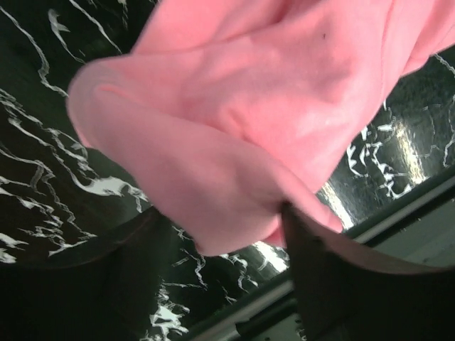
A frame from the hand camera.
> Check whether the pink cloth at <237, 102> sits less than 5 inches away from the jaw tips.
yes
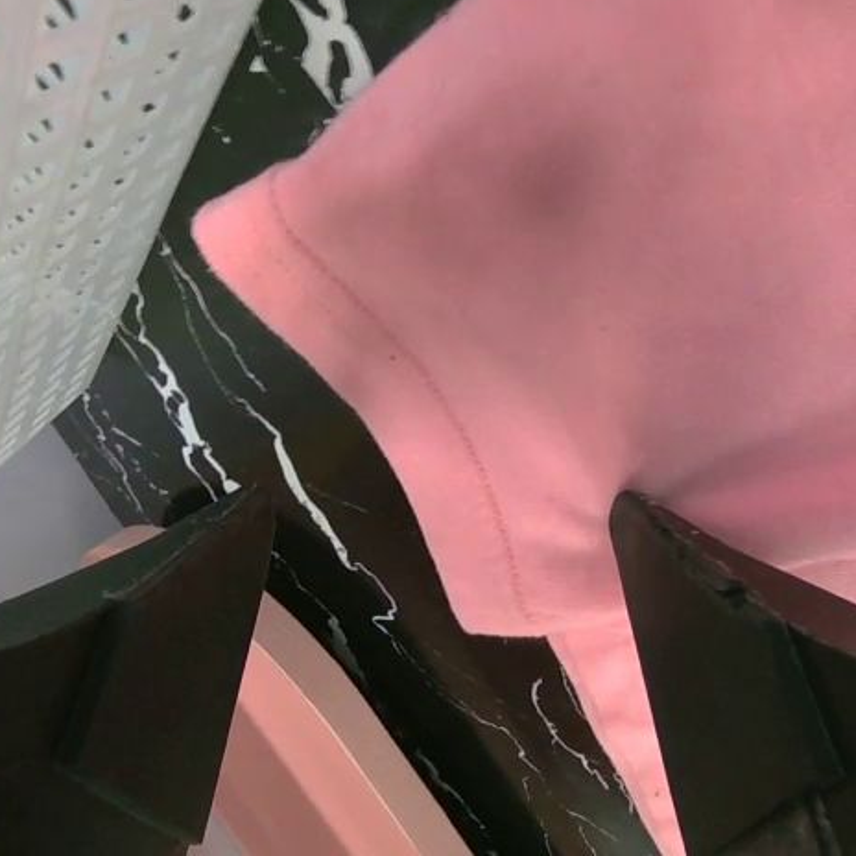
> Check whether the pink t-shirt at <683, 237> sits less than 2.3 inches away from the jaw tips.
no
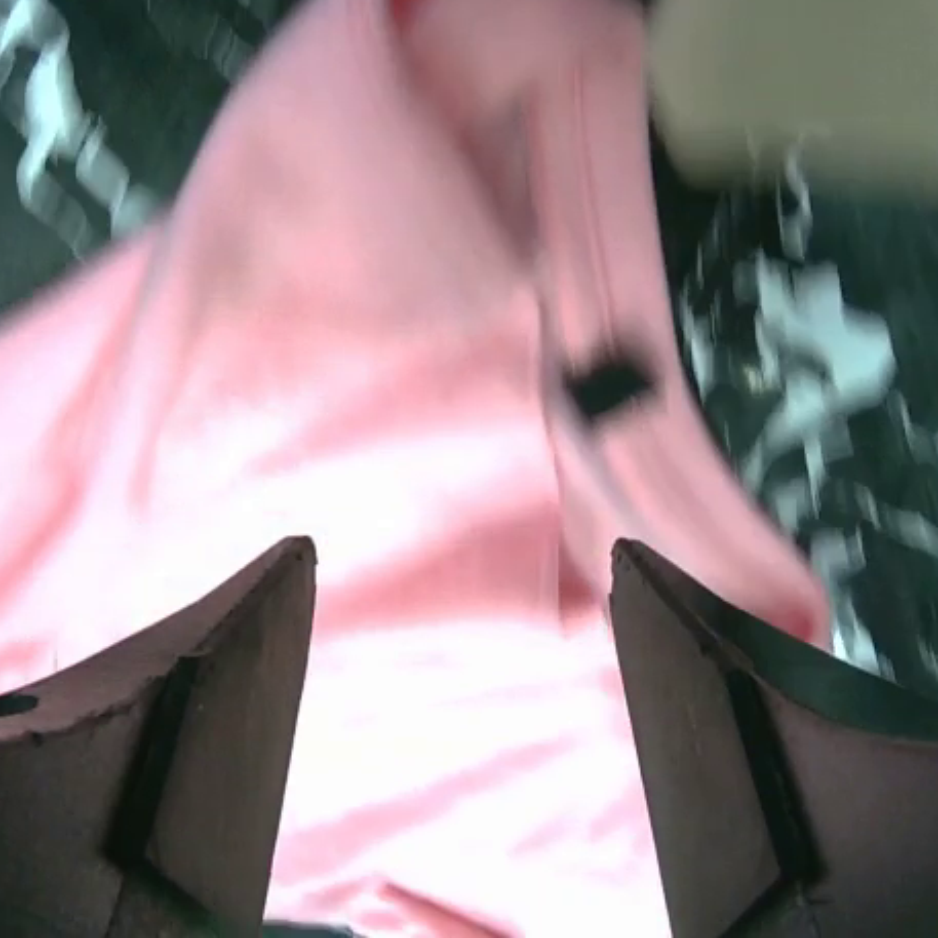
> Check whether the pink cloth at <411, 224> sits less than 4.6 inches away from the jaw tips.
yes
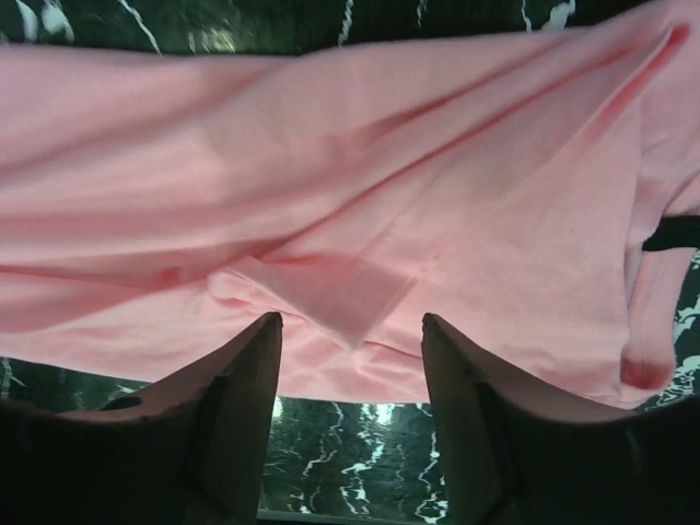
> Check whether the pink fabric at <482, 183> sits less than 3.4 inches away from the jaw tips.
yes
